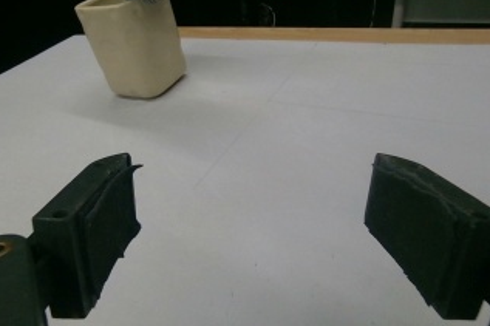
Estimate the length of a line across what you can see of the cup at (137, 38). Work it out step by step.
True span ≈ 9.7 cm
Edge pixels: (92, 46), (179, 31)
Span in the image = √((179 - 92)² + (46 - 31)²) = 88 px
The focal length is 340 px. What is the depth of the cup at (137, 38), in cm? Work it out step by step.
Distance = focal length × true span / span in the image = 340 × 9.7 / 88 = 37.5 cm
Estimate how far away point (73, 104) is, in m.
0.428
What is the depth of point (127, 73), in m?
0.372
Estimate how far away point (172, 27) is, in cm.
37.6
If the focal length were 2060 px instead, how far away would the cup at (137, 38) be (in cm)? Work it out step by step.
Distance = focal length × true span / span in the image = 2060 × 9.7 / 88 = 227.1 cm
